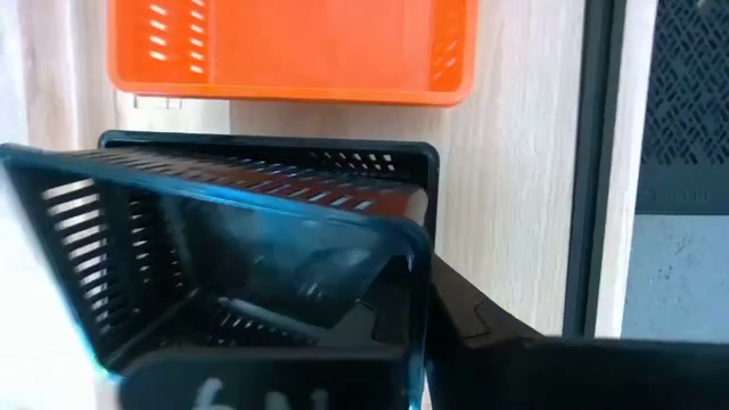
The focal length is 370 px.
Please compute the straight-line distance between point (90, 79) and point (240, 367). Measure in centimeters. ~34.2 cm
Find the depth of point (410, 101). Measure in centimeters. ~14.2 cm
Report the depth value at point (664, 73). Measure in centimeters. ~46.4 cm
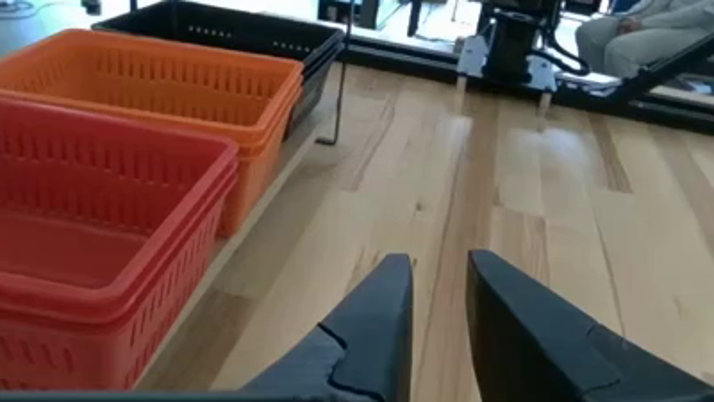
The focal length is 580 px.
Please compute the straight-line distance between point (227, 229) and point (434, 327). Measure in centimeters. ~14.6 cm
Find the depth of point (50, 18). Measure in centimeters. ~381.1 cm
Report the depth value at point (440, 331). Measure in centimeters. ~36.5 cm
